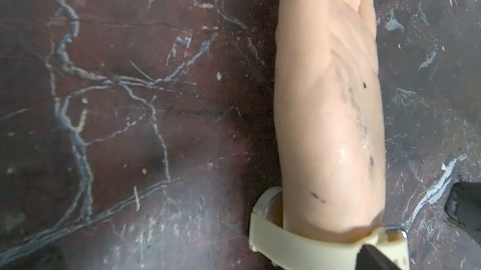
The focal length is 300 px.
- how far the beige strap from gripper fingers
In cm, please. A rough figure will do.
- 5 cm
